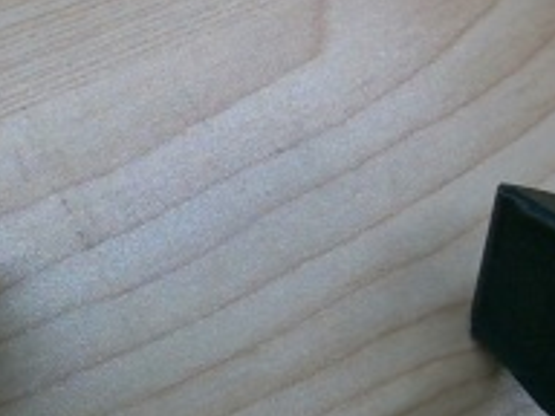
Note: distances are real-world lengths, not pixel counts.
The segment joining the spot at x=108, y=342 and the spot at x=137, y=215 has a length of 2.2 cm.
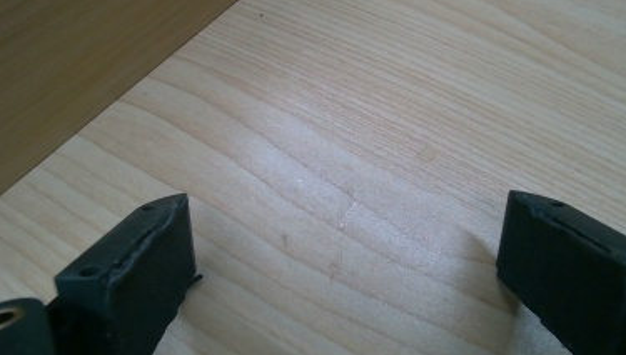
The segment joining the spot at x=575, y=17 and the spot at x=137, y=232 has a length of 18.0 cm.
